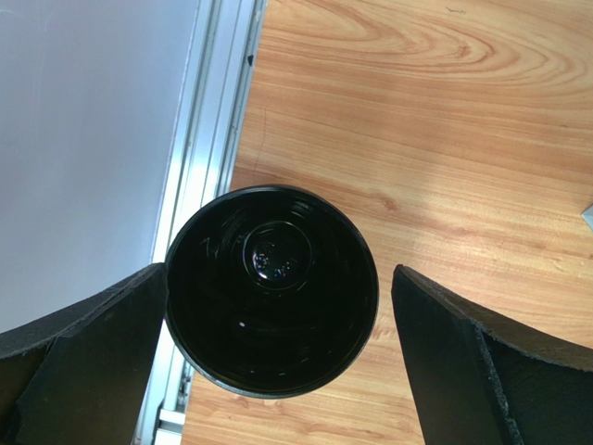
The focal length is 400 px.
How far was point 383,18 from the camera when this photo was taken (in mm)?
276

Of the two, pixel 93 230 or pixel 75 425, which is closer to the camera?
pixel 75 425

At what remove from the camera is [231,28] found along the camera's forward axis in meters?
0.305

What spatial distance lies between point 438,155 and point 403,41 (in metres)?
0.082

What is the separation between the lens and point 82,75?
18.8 centimetres

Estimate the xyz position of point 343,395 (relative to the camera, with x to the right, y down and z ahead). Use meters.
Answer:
(0.035, 0.131, 0.302)

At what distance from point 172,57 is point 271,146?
10.3 centimetres

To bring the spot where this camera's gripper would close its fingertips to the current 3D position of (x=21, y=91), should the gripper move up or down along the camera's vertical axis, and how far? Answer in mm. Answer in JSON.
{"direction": "up", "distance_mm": 71}

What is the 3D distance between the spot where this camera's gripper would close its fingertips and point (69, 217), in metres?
0.125

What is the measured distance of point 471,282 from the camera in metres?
0.293

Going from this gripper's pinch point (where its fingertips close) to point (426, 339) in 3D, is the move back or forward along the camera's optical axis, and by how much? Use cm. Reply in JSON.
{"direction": "back", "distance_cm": 3.5}

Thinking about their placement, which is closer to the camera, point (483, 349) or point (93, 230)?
point (483, 349)

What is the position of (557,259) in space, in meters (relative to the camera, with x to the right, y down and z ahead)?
(0.186, 0.026, 0.290)

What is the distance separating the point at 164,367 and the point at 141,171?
0.161 metres

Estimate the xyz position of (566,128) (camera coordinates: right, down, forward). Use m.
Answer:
(0.186, -0.065, 0.282)

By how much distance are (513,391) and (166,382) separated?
30.9 centimetres

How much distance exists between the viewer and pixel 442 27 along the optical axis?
0.276m

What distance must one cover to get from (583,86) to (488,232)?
0.116 meters

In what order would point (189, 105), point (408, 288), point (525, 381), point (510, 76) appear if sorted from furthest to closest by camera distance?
point (189, 105)
point (510, 76)
point (408, 288)
point (525, 381)

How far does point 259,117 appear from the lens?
283 mm

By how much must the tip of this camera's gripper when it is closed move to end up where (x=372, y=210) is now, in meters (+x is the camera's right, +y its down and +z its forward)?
(0.061, -0.028, 0.139)

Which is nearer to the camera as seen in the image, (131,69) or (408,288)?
(408,288)

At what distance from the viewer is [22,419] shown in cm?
6.4

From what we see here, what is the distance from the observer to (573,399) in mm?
58

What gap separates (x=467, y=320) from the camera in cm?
9.2

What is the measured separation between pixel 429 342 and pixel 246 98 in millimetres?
225

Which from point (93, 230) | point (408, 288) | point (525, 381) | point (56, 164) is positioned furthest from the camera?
point (93, 230)
